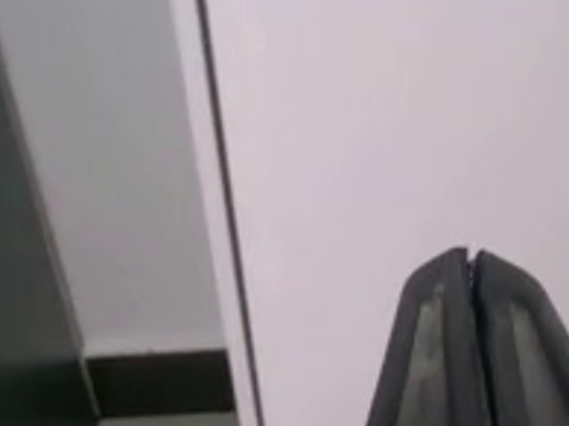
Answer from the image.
Prompt: camera to the point at <170, 304> distance pls
Roughly is fine.
Response: 86cm.

Prompt: Is the point at <261, 389> further back in the scene than the point at <24, 45>? Answer yes or no.
Response: No.

Prompt: Who's closer to the camera, the point at <196, 307> or the point at <328, 284>?
Response: The point at <328, 284>.

Prompt: The point at <348, 86> is less than 20cm from camera, true? Answer yes or no.
Response: No.

Prompt: Tell me if the point at <363, 191> is nearer to the camera than 100cm. Answer yes or no.
Response: Yes.

Prompt: Compute the norm of the vector from the point at <196, 307> to the point at <328, 284>. Roughly is fine.
Response: 39cm.

